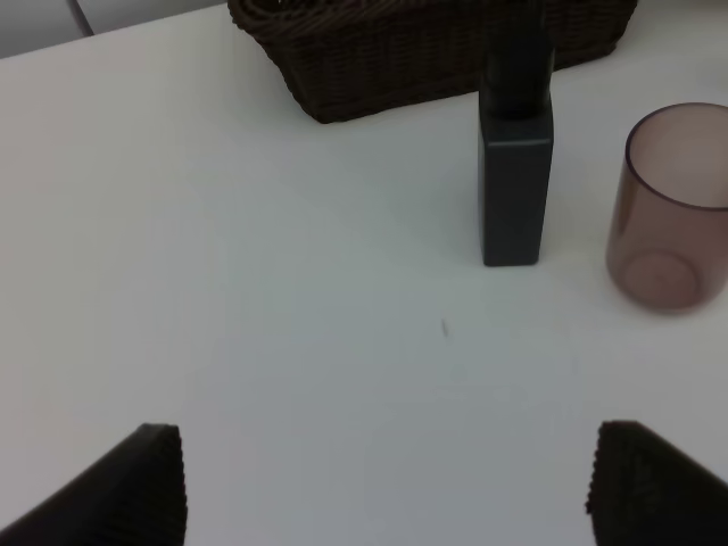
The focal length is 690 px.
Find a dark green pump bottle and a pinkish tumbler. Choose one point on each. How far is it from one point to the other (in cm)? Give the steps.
Dark green pump bottle: pixel (518, 171), depth: about 35.6 cm
Pinkish tumbler: pixel (671, 211), depth: about 31.6 cm
Gap in the image plane: about 6.5 cm
Depth gap = 35.6 - 31.6 = 4.0 cm
Distance = sqrt(gap in the image plane^2 + depth gap^2) = sqrt(6.5^2 + 4.0^2) = 7.6 cm
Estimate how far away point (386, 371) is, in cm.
39.3
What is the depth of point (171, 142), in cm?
52.1
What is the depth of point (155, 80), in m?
0.56
